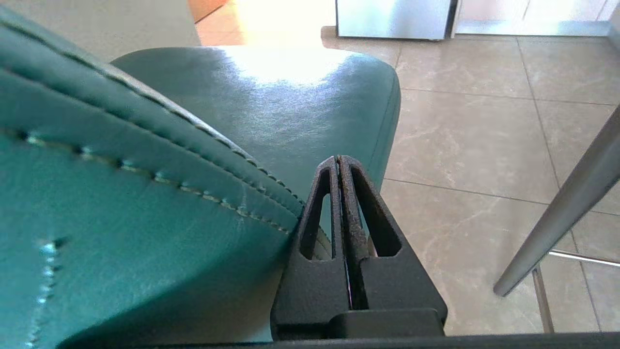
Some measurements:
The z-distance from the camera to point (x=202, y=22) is 2408mm.
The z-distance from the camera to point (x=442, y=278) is 808mm.
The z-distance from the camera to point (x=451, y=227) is 917mm.
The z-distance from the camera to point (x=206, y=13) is 2478mm.
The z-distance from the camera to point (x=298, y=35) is 2042mm.
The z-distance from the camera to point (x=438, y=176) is 1066mm.
